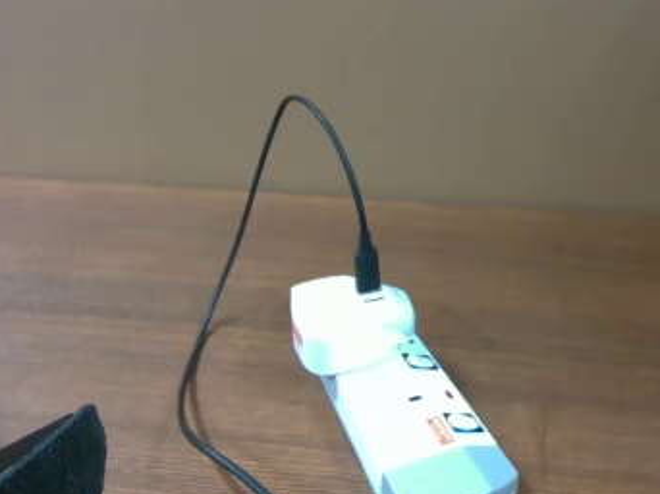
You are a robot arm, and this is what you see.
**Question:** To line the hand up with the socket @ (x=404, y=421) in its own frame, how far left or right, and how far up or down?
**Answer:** left: 2mm; down: 160mm

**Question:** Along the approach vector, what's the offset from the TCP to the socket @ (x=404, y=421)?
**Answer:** 179mm

